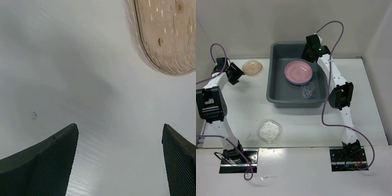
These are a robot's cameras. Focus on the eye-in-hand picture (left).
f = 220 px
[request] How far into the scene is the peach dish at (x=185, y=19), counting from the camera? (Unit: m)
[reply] The camera is separated from the peach dish at (x=185, y=19) by 0.240 m.
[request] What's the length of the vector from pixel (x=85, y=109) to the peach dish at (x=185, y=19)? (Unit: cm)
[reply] The distance separating pixel (x=85, y=109) and the peach dish at (x=185, y=19) is roughly 15.4 cm.
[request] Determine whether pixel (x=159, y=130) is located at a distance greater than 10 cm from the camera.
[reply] yes
